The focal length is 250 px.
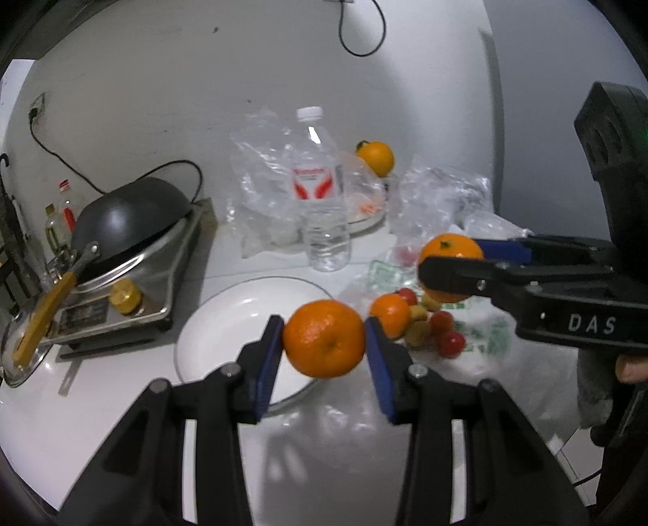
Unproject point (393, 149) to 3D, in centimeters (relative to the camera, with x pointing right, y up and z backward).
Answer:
(20.7, 32.2, -64.0)

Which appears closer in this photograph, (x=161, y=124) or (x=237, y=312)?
(x=237, y=312)

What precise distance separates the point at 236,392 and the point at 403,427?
151mm

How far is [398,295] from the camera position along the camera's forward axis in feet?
0.767

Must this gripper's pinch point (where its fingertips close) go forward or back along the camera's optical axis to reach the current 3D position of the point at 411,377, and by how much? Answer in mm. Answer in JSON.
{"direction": "back", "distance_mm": 58}

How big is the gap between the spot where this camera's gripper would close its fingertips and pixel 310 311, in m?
0.025

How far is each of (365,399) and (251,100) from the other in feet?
2.077

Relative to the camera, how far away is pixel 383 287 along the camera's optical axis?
0.942 feet

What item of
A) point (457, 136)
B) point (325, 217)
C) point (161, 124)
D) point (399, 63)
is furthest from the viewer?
point (457, 136)

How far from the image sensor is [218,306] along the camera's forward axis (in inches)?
10.96

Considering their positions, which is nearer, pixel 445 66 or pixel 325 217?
pixel 325 217

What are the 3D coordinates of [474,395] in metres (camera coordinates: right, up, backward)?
(0.052, -0.046, -0.063)

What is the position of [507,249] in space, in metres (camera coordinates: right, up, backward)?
(0.116, 0.008, -0.123)

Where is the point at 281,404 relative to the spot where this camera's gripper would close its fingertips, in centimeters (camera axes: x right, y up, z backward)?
(-3.0, -7.4, -3.3)

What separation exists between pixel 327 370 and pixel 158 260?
0.985 feet

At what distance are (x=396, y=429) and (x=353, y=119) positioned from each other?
2.165 ft

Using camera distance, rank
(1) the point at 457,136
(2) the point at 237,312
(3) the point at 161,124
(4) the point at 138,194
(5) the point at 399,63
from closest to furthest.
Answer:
1. (2) the point at 237,312
2. (4) the point at 138,194
3. (3) the point at 161,124
4. (5) the point at 399,63
5. (1) the point at 457,136

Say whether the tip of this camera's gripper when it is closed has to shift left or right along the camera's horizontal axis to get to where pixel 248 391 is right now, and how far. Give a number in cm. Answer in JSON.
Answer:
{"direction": "left", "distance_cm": 2.3}

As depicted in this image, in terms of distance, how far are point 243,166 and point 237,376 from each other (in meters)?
0.367

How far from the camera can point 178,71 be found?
39.9 centimetres

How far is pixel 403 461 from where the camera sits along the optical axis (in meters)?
0.128

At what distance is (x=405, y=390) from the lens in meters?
0.070

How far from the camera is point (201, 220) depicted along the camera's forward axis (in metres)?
0.579

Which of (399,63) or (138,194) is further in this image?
(399,63)

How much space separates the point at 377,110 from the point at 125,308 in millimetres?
698

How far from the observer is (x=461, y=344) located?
0.626 feet

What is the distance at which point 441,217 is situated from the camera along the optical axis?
0.978 feet
